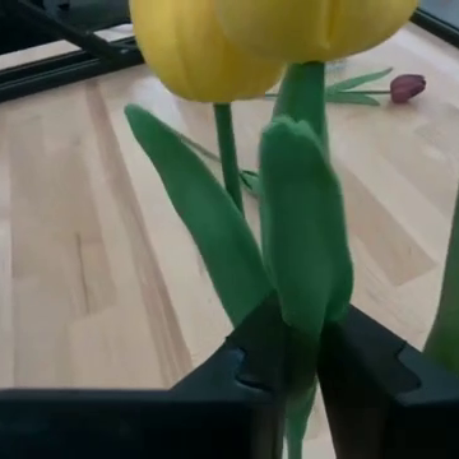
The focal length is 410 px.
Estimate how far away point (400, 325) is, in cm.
34.4
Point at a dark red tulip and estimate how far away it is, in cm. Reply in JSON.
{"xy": [408, 84], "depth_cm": 53.8}
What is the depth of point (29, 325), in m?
0.37
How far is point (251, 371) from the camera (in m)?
0.06
